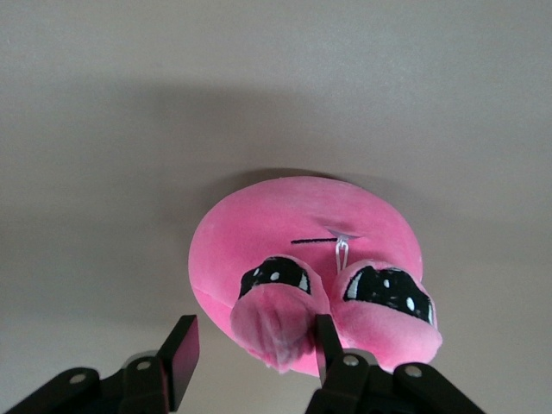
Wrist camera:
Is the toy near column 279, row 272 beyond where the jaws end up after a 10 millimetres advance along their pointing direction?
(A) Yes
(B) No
(A) Yes
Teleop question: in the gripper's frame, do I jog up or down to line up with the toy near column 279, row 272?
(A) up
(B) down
(A) up
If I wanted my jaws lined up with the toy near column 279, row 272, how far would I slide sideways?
0.011 metres right.
